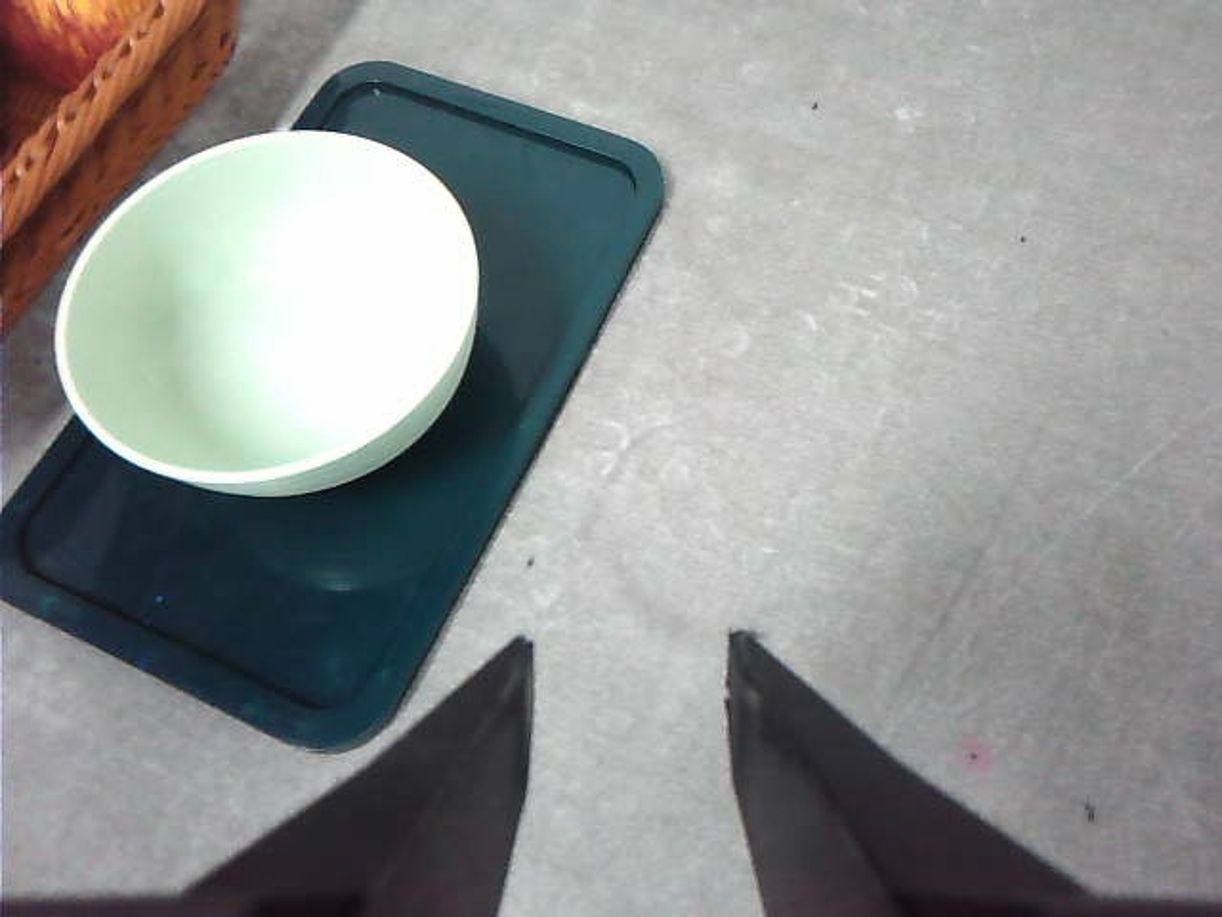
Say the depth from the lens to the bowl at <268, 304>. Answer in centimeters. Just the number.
33.1
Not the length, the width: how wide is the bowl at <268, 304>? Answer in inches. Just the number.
5.2
